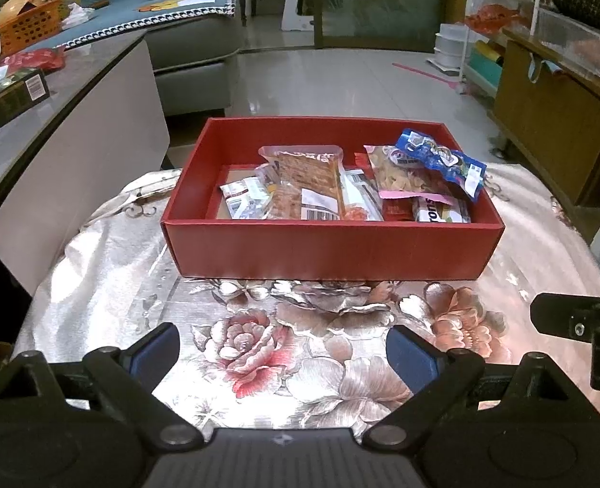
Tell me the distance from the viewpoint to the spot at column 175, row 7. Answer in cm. 69.6 cm
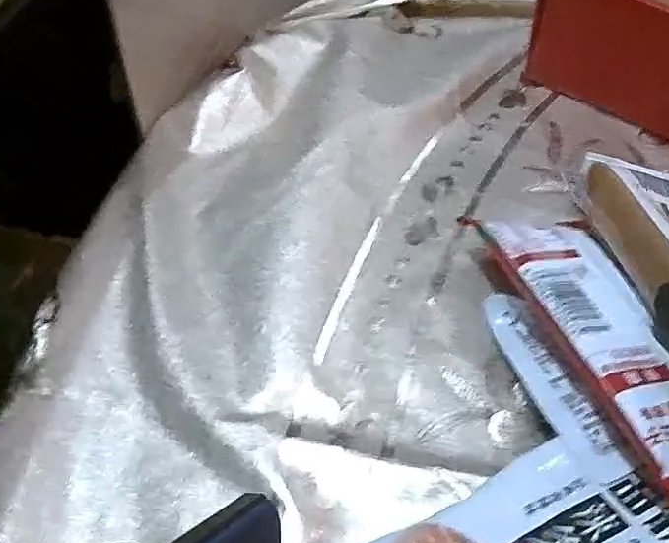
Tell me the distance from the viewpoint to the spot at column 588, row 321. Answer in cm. 22.5 cm
